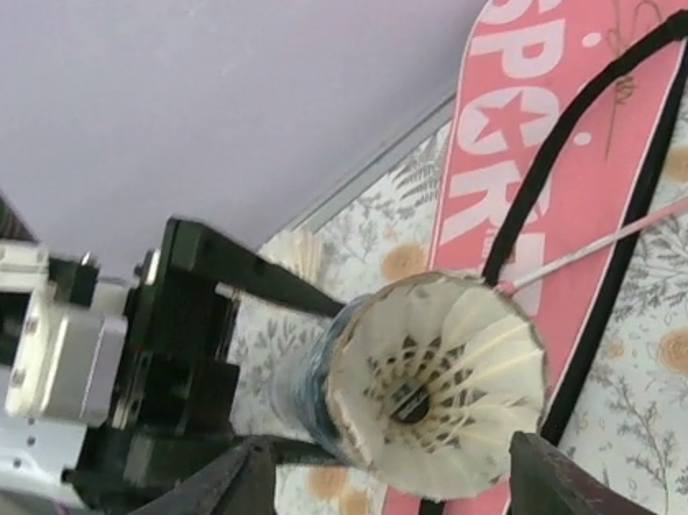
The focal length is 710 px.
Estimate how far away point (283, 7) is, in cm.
70.3
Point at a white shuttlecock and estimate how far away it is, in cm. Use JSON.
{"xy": [437, 361], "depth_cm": 23.6}
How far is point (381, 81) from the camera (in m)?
0.810
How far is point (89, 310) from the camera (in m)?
0.259
